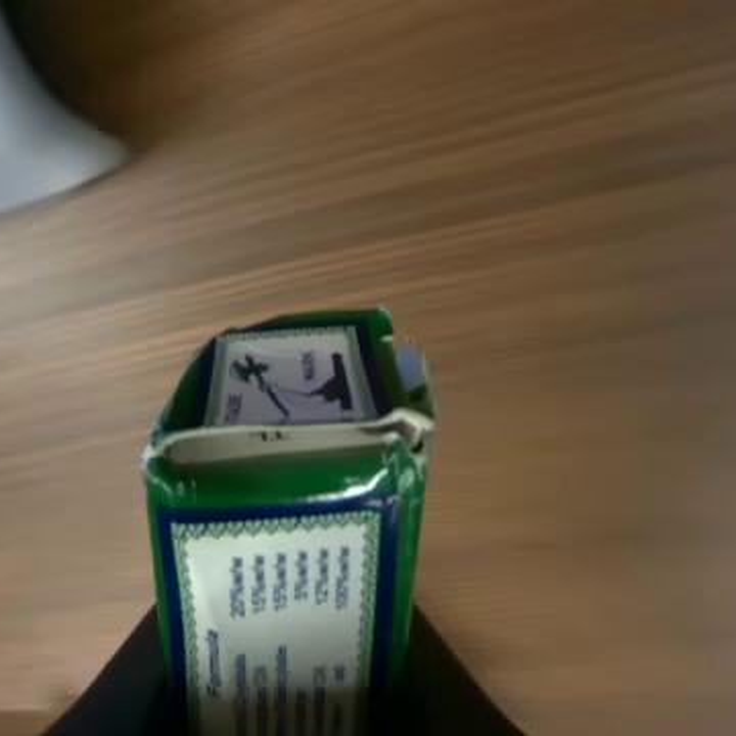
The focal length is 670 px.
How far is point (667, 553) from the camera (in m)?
0.197
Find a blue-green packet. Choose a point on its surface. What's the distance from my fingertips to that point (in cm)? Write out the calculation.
Where the fingertips would meet: at (287, 609), depth: about 9.5 cm
Blue-green packet: at (287, 450), depth: about 5.9 cm
Forward = object depth - fingertip depth = 5.9 - 9.5 = -3.6 cm
Right of the fingertips: about 0.0 cm
Down from the fingertips: about -2.7 cm
Distance = sqrt(forward^2 + right^2 + down^2) = sqrt((-3.6)^2 + 0.0^2 + (-2.7)^2) = 4.5 cm
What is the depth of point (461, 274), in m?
0.191
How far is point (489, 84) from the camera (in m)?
0.178
